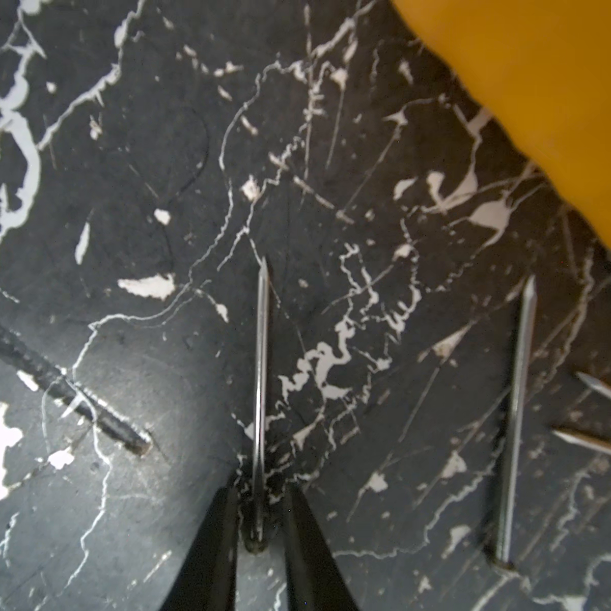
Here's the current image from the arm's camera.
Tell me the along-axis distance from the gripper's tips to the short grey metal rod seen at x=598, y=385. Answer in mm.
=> 11 mm.
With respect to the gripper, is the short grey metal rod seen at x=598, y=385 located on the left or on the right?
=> Right.
